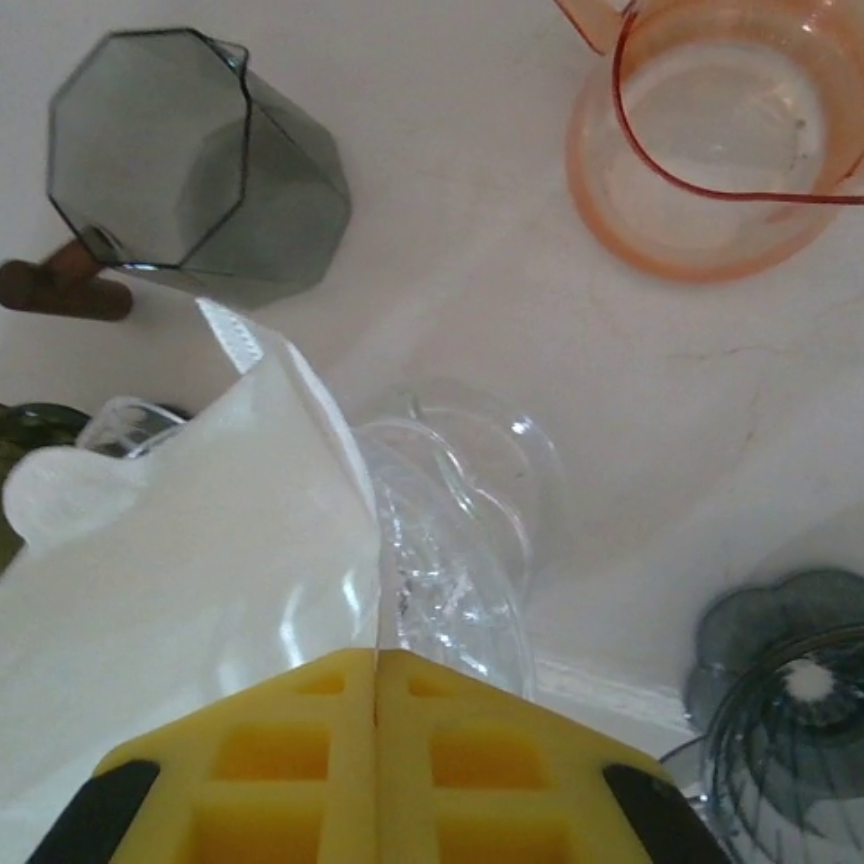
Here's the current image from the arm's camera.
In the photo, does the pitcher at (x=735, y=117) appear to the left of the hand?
nope
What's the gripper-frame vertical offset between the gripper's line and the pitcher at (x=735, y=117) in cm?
up 5.9 cm
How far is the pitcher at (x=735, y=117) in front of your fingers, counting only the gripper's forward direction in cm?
23.1 cm
